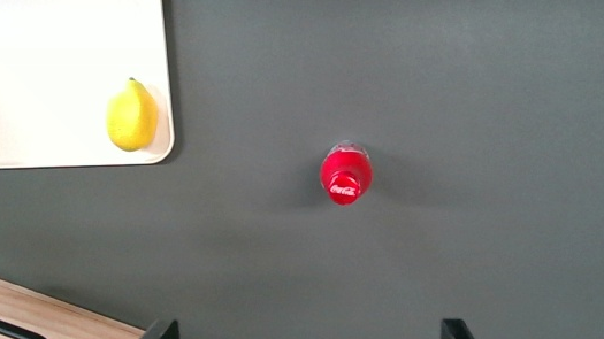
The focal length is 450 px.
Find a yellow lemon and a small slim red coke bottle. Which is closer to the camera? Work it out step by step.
Yellow lemon: at (132, 108), depth ~ 50.3 cm
Small slim red coke bottle: at (346, 166), depth ~ 41.0 cm
Comparison: 41.0 < 50.3
Closer to the camera: small slim red coke bottle
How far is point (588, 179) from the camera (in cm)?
53.8
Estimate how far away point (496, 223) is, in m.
0.551
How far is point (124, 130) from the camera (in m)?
0.503
